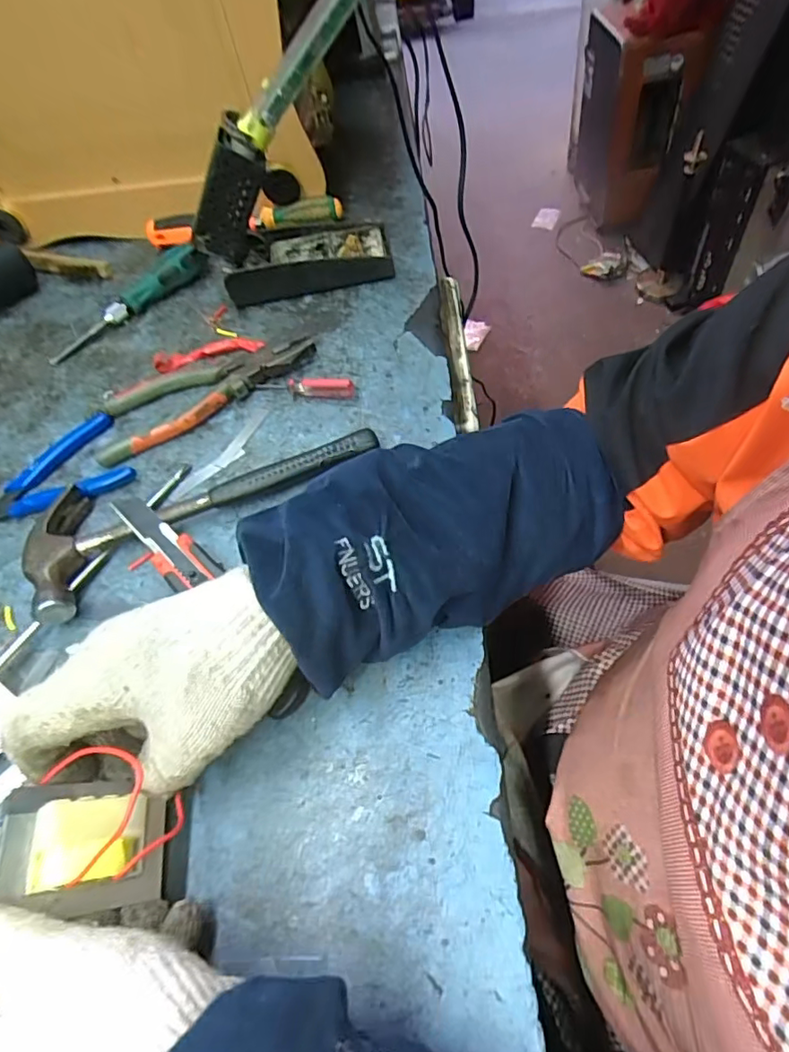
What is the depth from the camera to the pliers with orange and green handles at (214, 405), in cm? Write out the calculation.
Edges: (104, 466), (313, 340)
True size across the line of sight ~ 20.6 cm
Size in the image = sqrt((313 - 104)**2 + (466 - 340)**2) = 244 px
Focal length ~ 550 px
Depth = focal length * true size / size in the image = 550 * 20.6 / 244 = 46.4 cm
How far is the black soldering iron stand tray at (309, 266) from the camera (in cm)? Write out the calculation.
Edges: (224, 281), (389, 247)
True size across the line of sight ~ 16.6 cm
Size in the image = sqrt((389 - 224)**2 + (281 - 247)**2) = 168 px
Depth = focal length * true size / size in the image = 550 * 16.6 / 168 = 54.3 cm
